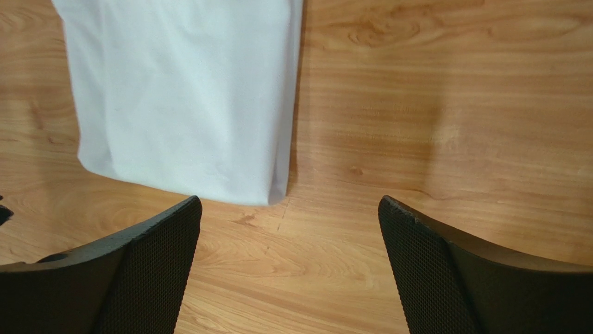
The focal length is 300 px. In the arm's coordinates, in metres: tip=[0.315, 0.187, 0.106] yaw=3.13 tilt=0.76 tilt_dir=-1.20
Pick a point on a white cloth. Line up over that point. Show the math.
White cloth: pixel (184, 64)
Going straight down, the gripper lands at: (333, 166)
Offset right in the picture ≈ -0.126 m
Offset up in the picture ≈ 0.083 m
Picture right, in the arm's axes = (cos(yaw), sin(yaw)) = (cos(3.13), sin(3.13)) = (-1.000, 0.012)
Picture up, in the arm's axes = (-sin(yaw), cos(yaw)) = (-0.012, -1.000)
Move = offset right × picture right + offset up × picture up = -0.126 × (-1.000, 0.012) + 0.083 × (-0.012, -1.000) = (0.125, -0.085) m
Goal = tip + move = (0.315, 0.187) + (0.125, -0.085) = (0.440, 0.102) m
Distance to move = √(0.125² + (-0.085)²) = 0.151 m
Lined up already (within 0.02 m)? 0.151 ≥ 0.02, so no
